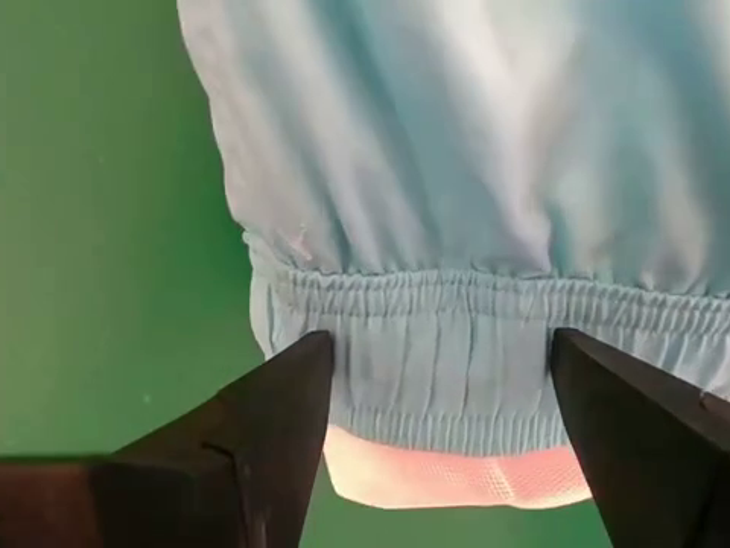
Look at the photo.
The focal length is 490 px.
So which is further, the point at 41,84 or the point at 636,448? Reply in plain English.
It would be the point at 41,84.
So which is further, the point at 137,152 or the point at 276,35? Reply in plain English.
It would be the point at 137,152.
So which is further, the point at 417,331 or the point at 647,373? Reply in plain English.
It would be the point at 417,331.
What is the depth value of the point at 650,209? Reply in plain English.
The point at 650,209 sits about 11.0 centimeters away.
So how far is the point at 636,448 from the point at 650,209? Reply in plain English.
About 6.1 centimeters.
